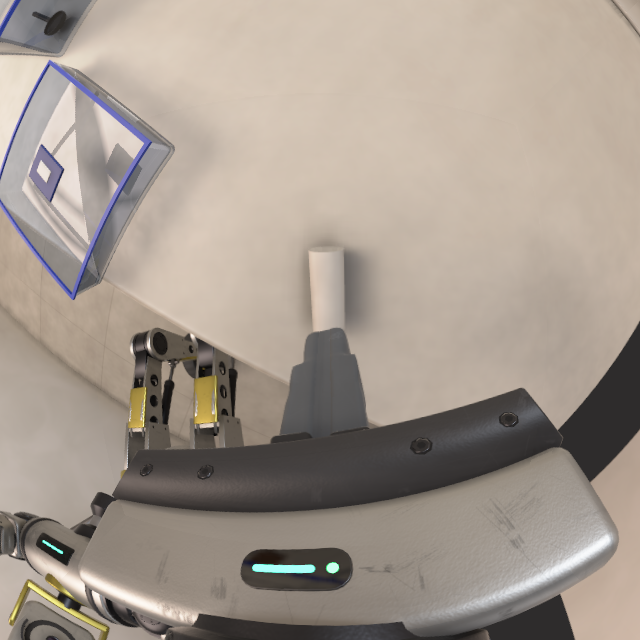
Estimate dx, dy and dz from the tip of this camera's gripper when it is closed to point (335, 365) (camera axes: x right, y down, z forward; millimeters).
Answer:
(1, 4, -39)

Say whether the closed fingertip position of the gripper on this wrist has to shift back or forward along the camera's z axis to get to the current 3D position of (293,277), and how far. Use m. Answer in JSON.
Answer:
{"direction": "forward", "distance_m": 0.168}

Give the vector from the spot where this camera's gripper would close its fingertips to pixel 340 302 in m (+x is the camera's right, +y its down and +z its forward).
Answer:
(0.017, -0.032, 0.147)

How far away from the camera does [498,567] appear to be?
2.5 centimetres

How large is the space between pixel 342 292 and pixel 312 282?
3.3 cm

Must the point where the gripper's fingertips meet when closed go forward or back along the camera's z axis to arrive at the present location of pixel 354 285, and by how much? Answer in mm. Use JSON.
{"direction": "forward", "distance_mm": 170}

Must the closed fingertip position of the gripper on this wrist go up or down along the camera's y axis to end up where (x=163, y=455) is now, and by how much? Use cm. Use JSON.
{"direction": "down", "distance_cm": 2.4}

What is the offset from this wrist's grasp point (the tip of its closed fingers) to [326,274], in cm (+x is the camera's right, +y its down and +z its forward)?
(0.2, -5.8, 12.9)

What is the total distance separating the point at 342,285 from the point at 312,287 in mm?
31

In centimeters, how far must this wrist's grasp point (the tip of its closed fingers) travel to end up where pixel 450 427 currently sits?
10.0

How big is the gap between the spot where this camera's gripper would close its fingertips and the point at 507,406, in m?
0.105

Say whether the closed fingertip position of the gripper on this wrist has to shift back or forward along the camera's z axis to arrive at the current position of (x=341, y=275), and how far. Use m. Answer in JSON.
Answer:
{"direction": "forward", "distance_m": 0.137}

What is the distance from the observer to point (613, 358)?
14.11 inches

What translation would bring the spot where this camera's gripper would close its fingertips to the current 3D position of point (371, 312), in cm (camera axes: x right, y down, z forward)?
(5.6, -2.3, 18.3)

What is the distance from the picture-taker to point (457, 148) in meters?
0.253

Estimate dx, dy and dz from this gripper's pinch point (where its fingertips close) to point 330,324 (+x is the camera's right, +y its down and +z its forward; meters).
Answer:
(0.006, -0.009, 0.151)

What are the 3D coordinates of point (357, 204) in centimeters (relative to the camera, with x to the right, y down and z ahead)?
(3.9, -12.1, 28.5)

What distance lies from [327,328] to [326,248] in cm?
8.4

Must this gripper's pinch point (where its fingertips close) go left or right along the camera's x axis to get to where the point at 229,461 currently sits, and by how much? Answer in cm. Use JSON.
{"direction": "left", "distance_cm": 2.7}

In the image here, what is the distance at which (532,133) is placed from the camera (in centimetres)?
23.2
